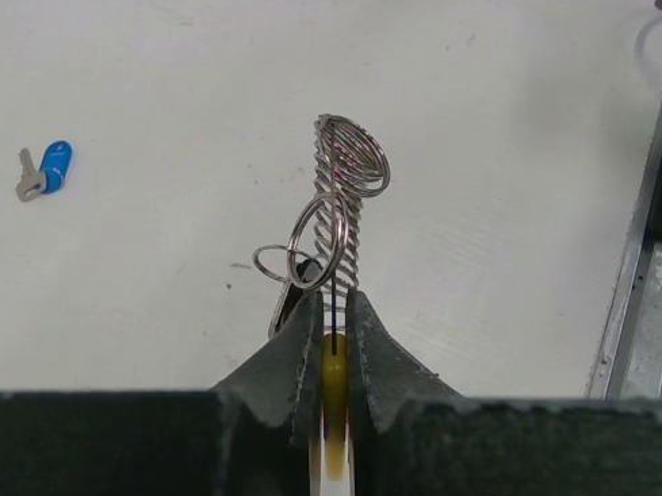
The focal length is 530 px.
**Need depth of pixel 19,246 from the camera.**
The depth is 0.378 m.

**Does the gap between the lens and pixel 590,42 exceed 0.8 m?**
Nope

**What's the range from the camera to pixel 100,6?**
Pixel 100,6 sits about 0.508 m away.

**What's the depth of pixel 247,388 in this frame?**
Approximately 0.080 m.

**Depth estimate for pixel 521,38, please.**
Roughly 0.466 m from the viewpoint.

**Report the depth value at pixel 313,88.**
0.444 m from the camera.

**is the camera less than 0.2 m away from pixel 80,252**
Nope

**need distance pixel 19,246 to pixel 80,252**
Roughly 0.046 m.

